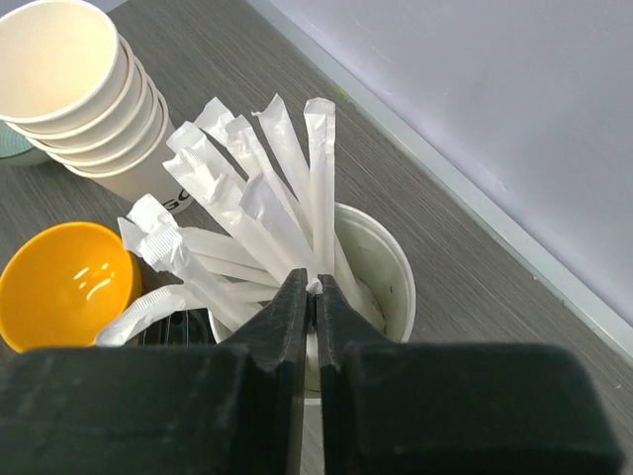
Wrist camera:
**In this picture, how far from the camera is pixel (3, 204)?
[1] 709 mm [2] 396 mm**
[2]

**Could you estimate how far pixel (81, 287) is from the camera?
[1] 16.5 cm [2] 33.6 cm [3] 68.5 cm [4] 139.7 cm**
[2]

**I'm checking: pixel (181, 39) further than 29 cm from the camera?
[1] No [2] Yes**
[2]

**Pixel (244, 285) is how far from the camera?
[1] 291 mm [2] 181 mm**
[2]

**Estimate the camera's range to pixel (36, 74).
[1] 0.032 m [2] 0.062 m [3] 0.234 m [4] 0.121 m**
[3]

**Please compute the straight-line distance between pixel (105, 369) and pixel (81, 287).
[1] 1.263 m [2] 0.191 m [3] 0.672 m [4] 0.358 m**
[4]

